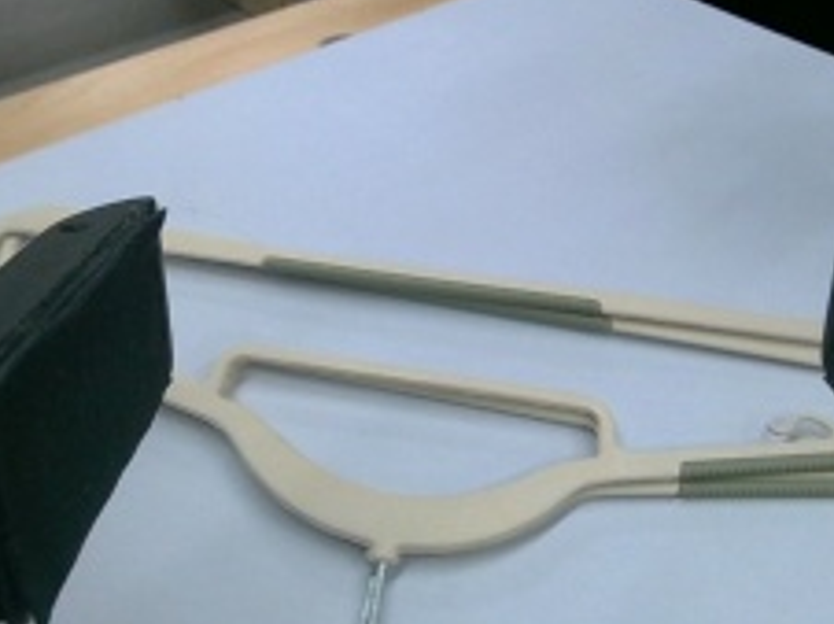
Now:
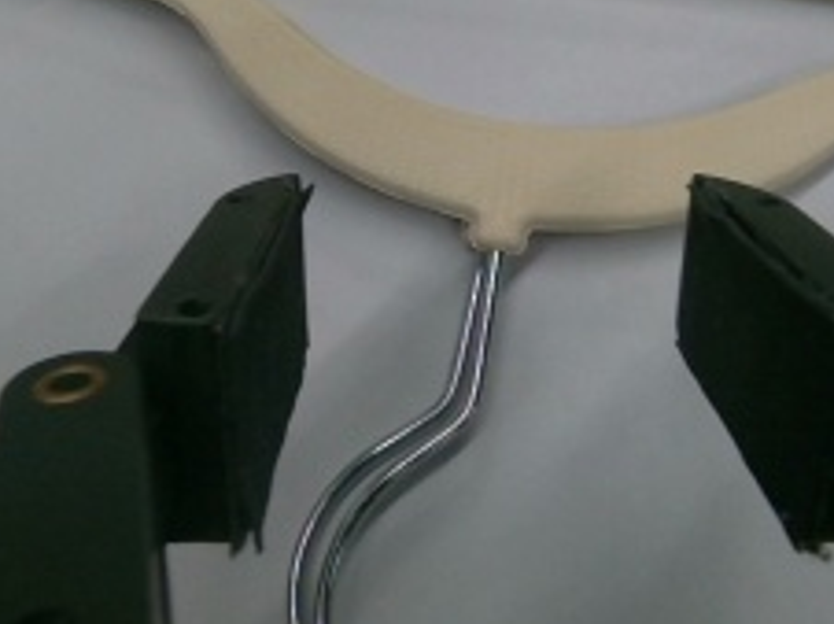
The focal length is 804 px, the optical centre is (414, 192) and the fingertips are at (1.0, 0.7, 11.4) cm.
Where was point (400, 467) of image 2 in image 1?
out of view
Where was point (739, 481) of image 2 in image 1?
out of view
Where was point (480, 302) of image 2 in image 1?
[373, 594]
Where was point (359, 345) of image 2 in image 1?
[308, 619]
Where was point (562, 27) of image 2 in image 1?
[422, 437]
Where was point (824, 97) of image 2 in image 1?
[552, 480]
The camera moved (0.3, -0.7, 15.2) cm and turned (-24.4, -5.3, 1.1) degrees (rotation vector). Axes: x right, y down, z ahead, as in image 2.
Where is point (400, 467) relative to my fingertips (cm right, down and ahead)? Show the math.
Match in image 1: out of view, so can't triangulate
Depth ~ 12.4 cm
Right of the camera = (x - centre x) * depth / focal length = (400 - 414) * 12.4 / 804 = -0.2 cm
Down from the camera = (y - centre y) * depth / focal length = (467 - 192) * 12.4 / 804 = 4.2 cm
From the fingertips = (right, down, depth) - fingertips = (-0.2, 4.2, 12.4) - (1.0, 0.7, 11.4) = (-1.2, 3.5, 1.0) cm
Between the fingers? no
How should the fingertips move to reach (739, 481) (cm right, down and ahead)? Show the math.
Match in image 1: out of view, so can't triangulate
Depth ~ 12.2 cm
Right of the camera = (x - centre x) * depth / focal length = (739 - 414) * 12.2 / 804 = 4.9 cm
Down from the camera = (y - centre y) * depth / focal length = (481 - 192) * 12.2 / 804 = 4.4 cm
From the fingertips = (right, down, depth) - fingertips = (4.9, 4.4, 12.2) - (1.0, 0.7, 11.4) = (3.9, 3.7, 0.8) cm
Between the fingers? no
